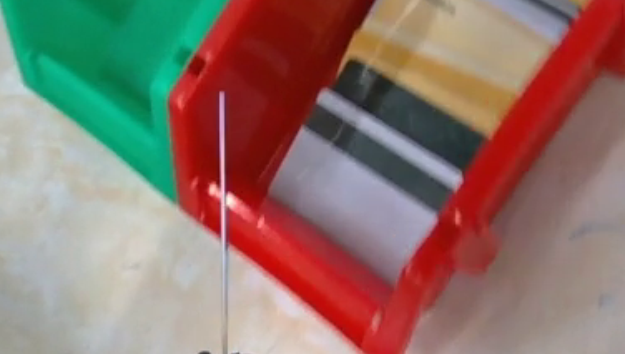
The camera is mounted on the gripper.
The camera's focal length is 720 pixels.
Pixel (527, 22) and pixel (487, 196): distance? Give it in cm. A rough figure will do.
10 cm

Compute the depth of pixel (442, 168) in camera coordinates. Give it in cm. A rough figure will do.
29 cm

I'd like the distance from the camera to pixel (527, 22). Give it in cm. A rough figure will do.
29 cm

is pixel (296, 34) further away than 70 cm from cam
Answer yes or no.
no

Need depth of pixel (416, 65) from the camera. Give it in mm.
308 mm

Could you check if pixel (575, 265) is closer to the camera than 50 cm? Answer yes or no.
yes

